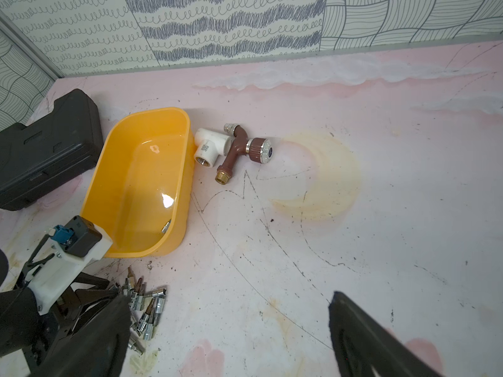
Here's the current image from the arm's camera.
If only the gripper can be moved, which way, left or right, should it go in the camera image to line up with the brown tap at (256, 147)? right
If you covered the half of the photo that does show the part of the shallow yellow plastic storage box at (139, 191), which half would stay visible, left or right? right
